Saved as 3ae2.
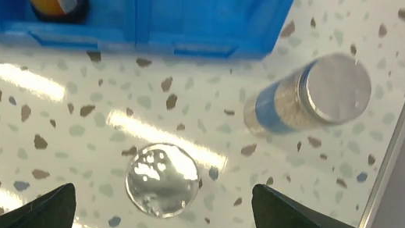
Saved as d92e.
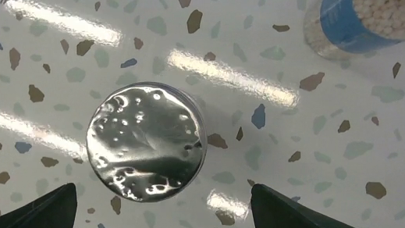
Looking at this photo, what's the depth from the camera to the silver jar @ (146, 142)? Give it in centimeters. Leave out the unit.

14.2

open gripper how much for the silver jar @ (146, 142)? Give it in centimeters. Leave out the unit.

5.7

